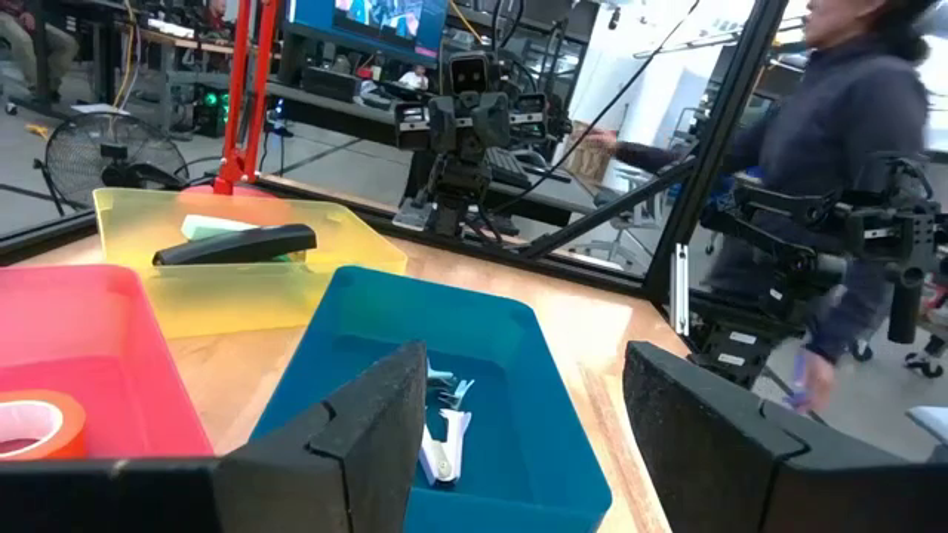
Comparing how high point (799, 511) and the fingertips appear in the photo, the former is lower.
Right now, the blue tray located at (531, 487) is 25.5 cm from the gripper tips.
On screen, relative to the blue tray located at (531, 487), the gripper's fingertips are higher.
